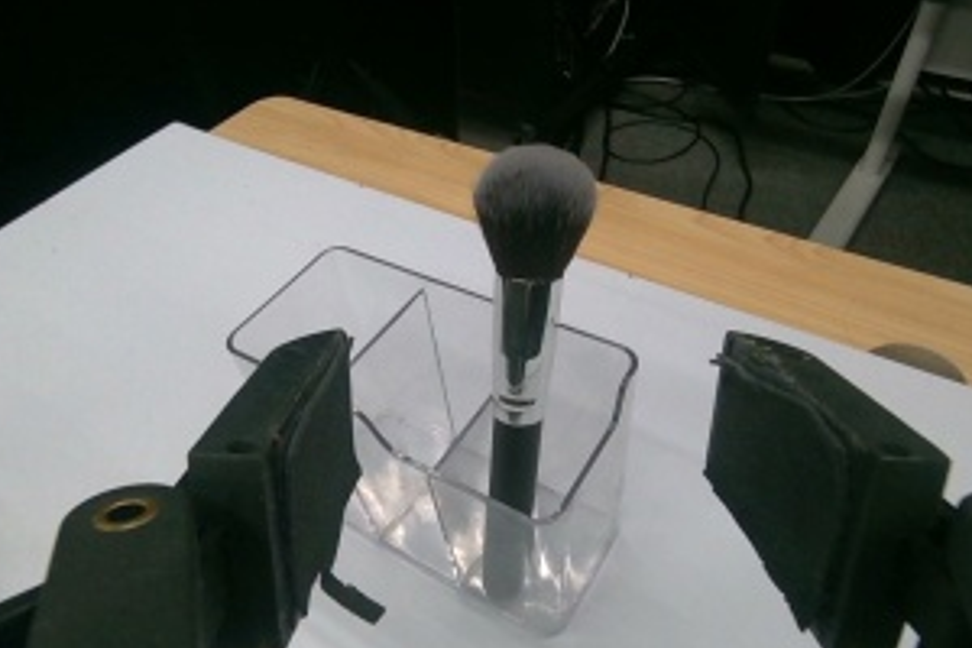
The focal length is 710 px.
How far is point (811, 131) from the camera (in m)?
1.68
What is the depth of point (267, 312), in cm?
25.0
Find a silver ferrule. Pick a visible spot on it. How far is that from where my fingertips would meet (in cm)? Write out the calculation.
Where the fingertips would meet: at (533, 410), depth ≈ 11.2 cm
Silver ferrule: at (523, 296), depth ≈ 20.9 cm
Forward = object depth - fingertip depth = 20.9 - 11.2 = 9.7 cm
Right of the fingertips ≈ 0.5 cm
Down from the fingertips ≈ -2.8 cm
Straight-line distance = √(forward² + right² + down²) = √(9.7² + 0.5² + (-2.8)²) = 10.1 cm
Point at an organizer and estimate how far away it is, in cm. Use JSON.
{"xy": [416, 322], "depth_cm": 25.7}
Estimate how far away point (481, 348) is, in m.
0.26
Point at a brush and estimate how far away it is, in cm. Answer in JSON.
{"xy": [532, 189], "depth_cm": 19.3}
